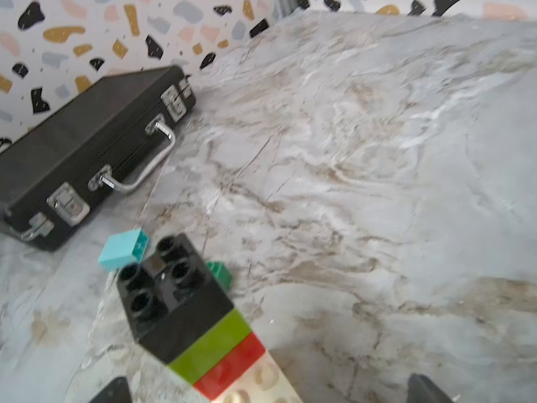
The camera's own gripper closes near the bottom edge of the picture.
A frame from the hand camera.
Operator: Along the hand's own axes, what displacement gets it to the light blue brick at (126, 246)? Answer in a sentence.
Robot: The TCP reaches the light blue brick at (126, 246) after a tool-frame translation of 5.5 inches left, 2.9 inches down and 7.6 inches forward.
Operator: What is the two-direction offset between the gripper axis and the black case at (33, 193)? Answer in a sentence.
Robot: The alignment correction needed for the black case at (33, 193) in the end effector's frame is 10.0 inches left and 1.7 inches down.
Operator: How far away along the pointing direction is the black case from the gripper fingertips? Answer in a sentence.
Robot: Along the tool axis, the black case sits beyond the tool tip by 9.5 inches.
